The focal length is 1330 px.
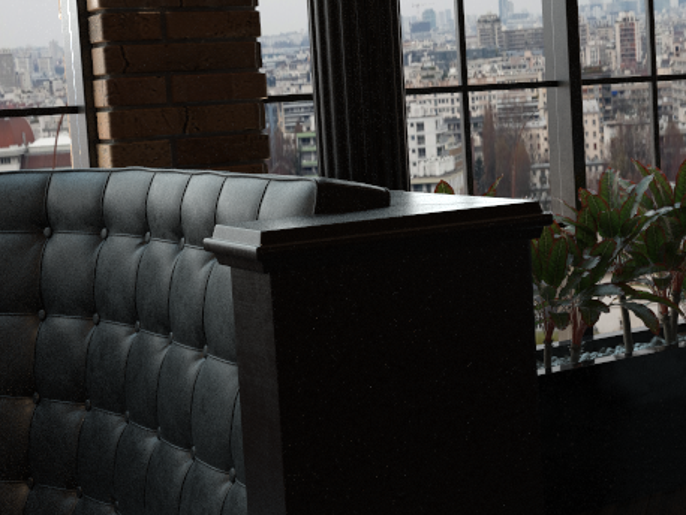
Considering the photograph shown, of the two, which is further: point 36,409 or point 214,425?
point 36,409

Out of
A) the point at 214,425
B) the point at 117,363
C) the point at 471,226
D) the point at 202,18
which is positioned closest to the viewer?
the point at 471,226

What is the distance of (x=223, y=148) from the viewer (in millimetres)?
3878

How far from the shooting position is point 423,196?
86.5 inches

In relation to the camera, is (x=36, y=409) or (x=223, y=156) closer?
(x=36, y=409)

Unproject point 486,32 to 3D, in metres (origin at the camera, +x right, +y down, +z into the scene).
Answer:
(0.49, -0.77, 4.50)

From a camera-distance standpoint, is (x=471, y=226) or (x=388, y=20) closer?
(x=471, y=226)

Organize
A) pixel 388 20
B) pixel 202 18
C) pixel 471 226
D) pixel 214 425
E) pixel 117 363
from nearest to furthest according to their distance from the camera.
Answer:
pixel 471 226
pixel 214 425
pixel 117 363
pixel 388 20
pixel 202 18

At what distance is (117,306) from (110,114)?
1.17m

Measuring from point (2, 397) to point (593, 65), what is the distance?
8.64 ft

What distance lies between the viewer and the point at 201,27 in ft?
12.5

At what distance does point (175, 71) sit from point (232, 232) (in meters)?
2.02

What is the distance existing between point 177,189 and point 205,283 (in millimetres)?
257

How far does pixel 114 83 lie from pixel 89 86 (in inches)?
5.0

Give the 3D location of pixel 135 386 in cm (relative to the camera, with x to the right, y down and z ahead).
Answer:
(-39, 24, 255)

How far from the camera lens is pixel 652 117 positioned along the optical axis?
4854 millimetres

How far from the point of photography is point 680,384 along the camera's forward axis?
425cm

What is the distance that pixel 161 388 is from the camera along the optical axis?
8.00ft

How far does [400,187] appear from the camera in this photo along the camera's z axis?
113 inches

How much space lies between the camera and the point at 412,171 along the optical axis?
4.41 meters

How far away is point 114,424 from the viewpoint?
265cm

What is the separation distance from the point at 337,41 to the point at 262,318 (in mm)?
1113

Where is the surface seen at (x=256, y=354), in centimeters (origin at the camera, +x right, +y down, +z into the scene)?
(-12, 13, 188)
